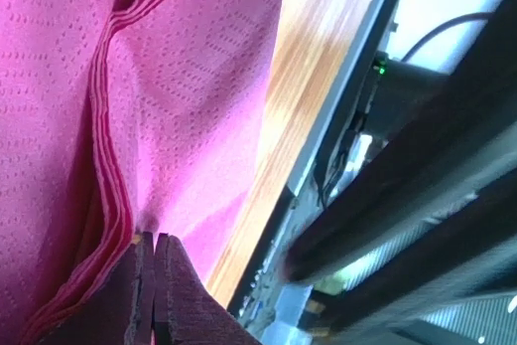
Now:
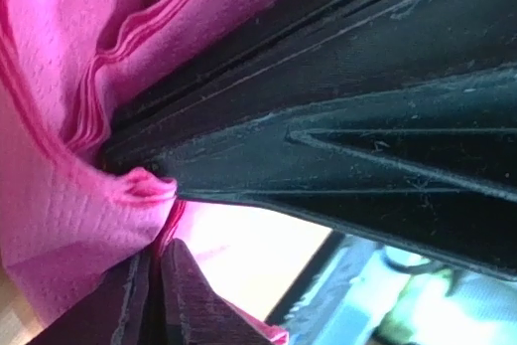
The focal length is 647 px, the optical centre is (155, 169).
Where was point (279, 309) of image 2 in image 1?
[243, 281]
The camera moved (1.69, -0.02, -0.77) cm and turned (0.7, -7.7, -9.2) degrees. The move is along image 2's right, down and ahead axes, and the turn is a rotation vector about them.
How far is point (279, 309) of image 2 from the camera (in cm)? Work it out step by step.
Same point in image 1: (243, 281)
Lens distortion: small
With the camera's turn undone = (243, 281) rotated by (-0.7, 7.7, 9.2) degrees = (313, 312)
Shift in x = 313 − 279 = 34 px
Pixels from centre = 313 − 155 = 158 px
Depth = (focal length × move right − pixels from centre × move ahead) ÷ shift = (647 × 1.69 − 158 × (-0.77)) ÷ 34 = (1093.43 − (-121.66)) ÷ 34 = 1215.09 ÷ 34 = 35.7 cm
